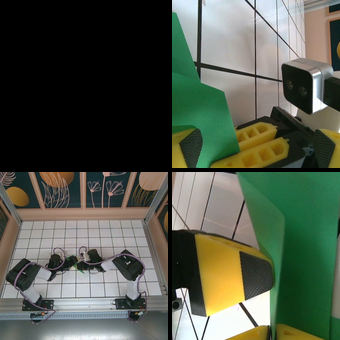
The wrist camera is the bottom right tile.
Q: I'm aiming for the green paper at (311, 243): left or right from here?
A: right
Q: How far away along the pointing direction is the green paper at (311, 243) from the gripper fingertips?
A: approx. 0.020 m
